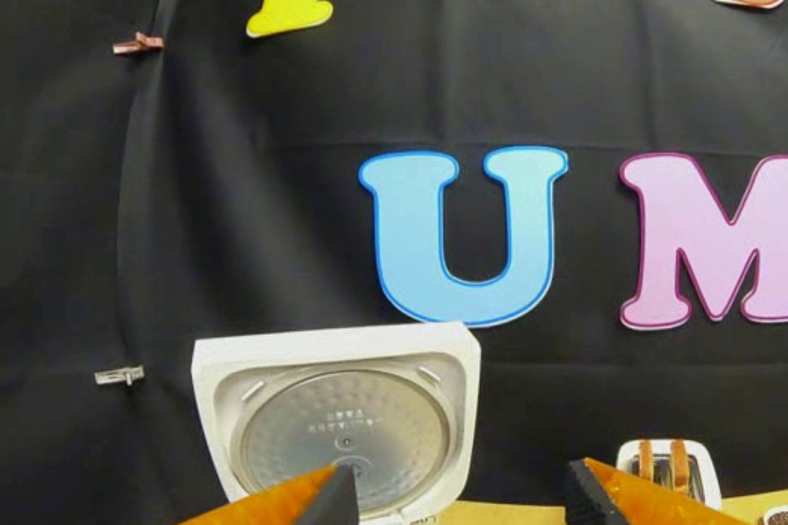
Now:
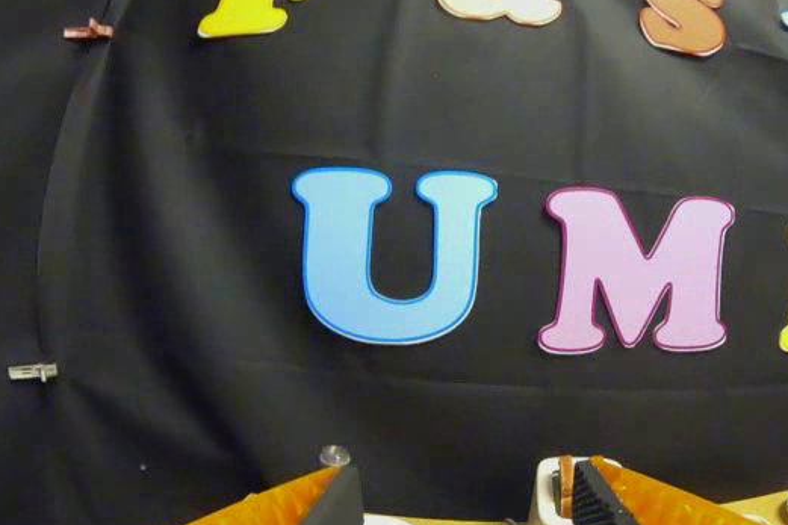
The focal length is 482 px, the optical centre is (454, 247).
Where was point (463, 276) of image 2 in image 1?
[539, 253]
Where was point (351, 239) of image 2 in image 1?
[422, 224]
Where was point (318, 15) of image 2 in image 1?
[363, 3]
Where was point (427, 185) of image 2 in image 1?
[495, 162]
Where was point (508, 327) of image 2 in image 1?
[590, 303]
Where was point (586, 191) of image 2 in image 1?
[661, 157]
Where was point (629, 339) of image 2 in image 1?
[716, 311]
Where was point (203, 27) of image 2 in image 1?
[251, 28]
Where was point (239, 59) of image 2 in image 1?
[291, 54]
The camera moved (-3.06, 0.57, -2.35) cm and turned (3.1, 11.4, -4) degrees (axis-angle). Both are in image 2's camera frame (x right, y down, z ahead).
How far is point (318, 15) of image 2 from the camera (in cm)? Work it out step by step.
In image 1: (363, 3)
Lens distortion: too large to triangulate
Depth by eye ≈ 77.2 cm
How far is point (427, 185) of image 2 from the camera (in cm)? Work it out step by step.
In image 1: (495, 162)
Lens distortion: too large to triangulate
Depth by eye ≈ 76.5 cm
